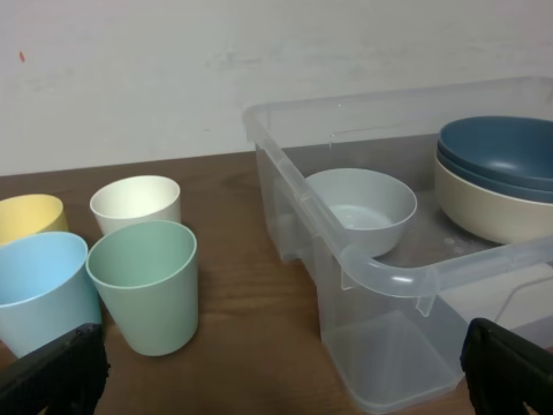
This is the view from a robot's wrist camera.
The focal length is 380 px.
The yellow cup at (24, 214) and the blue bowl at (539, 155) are 53.3 cm apart.
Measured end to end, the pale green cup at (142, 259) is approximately 10.1 cm.
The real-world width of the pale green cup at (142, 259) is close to 6.9 cm.
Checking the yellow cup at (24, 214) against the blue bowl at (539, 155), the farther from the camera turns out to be the blue bowl.
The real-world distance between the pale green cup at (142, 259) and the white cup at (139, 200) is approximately 7.9 cm.
